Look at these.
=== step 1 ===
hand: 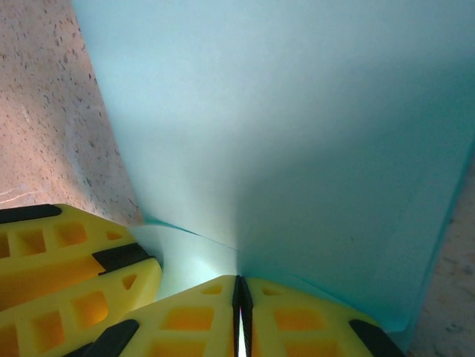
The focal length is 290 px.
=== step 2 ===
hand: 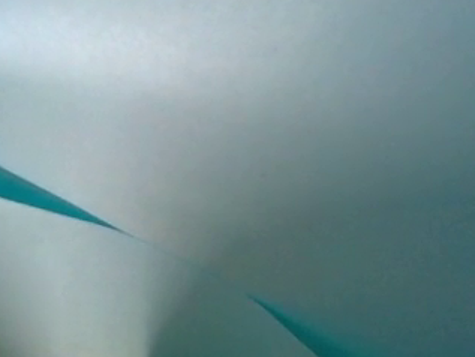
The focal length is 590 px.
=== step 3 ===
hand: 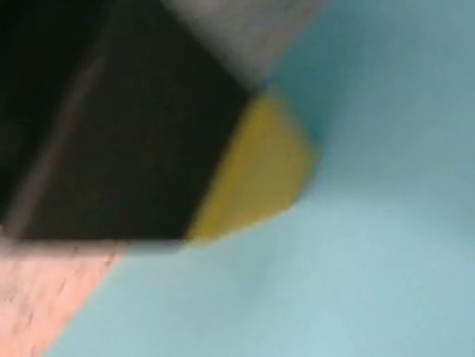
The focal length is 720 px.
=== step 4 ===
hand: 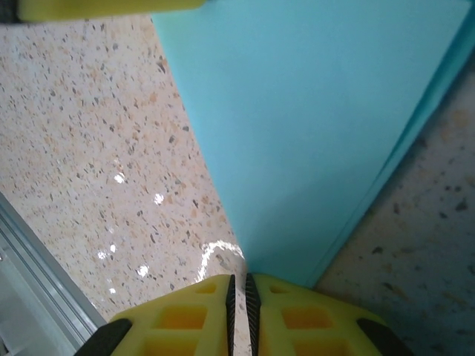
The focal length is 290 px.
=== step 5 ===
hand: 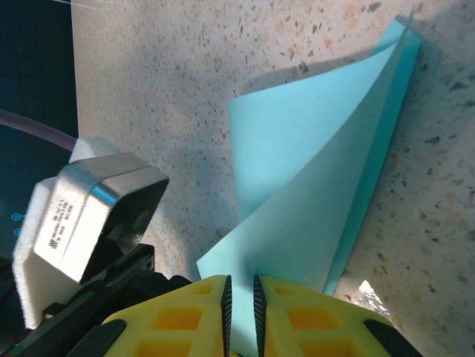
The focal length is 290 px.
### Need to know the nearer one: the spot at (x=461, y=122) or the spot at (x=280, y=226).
the spot at (x=461, y=122)

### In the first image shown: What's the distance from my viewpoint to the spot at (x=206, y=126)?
3 inches

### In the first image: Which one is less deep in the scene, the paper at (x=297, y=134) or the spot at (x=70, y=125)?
the paper at (x=297, y=134)

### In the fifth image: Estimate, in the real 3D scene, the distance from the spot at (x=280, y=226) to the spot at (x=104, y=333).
2 inches

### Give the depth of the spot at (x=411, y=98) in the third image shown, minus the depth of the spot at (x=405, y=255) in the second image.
4 inches

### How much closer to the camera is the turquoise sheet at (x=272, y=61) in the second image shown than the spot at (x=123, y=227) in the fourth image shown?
3 inches

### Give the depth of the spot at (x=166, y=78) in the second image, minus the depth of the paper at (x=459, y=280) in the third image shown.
-4 inches

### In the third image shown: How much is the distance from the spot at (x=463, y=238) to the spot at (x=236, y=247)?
2 inches

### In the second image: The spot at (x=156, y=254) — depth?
3 inches

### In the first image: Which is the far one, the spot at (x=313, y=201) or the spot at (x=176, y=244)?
the spot at (x=176, y=244)

